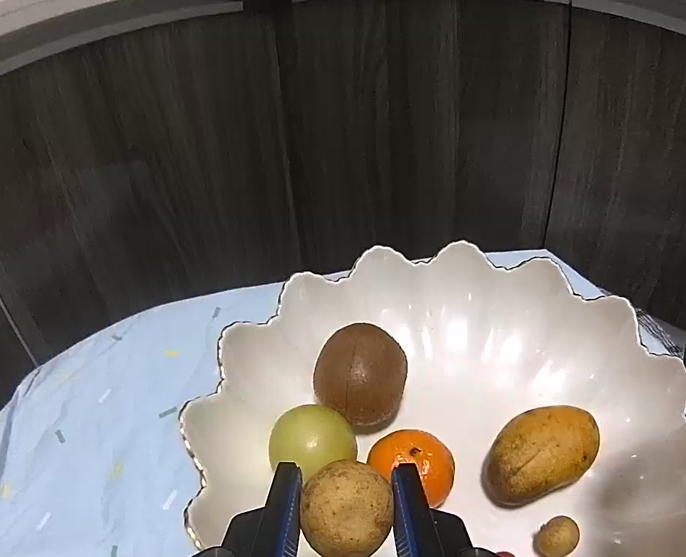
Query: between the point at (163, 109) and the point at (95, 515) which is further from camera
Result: the point at (163, 109)
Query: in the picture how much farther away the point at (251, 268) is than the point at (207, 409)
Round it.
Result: around 45 centimeters
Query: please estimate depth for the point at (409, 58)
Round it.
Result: around 46 centimeters
